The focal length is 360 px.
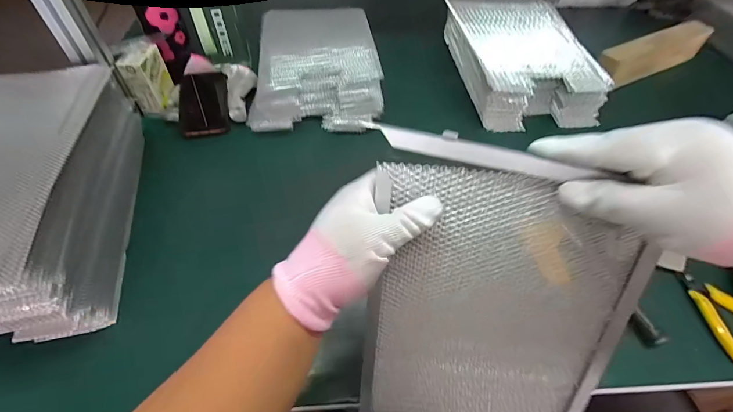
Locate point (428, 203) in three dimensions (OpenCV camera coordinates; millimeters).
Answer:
(44, -2, 258)

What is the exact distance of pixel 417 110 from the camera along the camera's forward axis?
121.8 centimetres

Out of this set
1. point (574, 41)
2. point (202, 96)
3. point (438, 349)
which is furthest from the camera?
point (202, 96)

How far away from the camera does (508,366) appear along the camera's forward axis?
0.331 meters

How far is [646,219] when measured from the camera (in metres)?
0.212

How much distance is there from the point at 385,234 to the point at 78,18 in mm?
562

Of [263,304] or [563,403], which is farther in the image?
[563,403]

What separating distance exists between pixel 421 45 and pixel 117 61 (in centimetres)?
89.7

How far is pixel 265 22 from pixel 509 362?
0.717 metres

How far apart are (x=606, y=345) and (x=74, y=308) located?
50.7 centimetres

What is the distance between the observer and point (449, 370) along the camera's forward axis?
33.8cm

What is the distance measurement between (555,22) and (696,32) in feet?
0.892

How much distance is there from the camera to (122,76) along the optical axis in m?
0.583

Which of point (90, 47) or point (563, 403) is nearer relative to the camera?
point (563, 403)

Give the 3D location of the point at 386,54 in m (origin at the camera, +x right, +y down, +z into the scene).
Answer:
(0.064, -0.489, 1.171)

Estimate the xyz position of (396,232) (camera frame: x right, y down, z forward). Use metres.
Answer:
(0.020, 0.018, 0.246)

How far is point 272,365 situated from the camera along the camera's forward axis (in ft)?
0.838

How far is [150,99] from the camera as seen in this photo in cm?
61.3

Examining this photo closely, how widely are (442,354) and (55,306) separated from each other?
1.244 ft

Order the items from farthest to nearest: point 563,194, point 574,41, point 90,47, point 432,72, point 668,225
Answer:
point 432,72, point 574,41, point 90,47, point 563,194, point 668,225

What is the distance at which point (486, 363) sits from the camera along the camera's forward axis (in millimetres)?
332

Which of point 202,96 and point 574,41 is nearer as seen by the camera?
point 574,41

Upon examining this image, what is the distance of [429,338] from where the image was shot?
0.330 metres
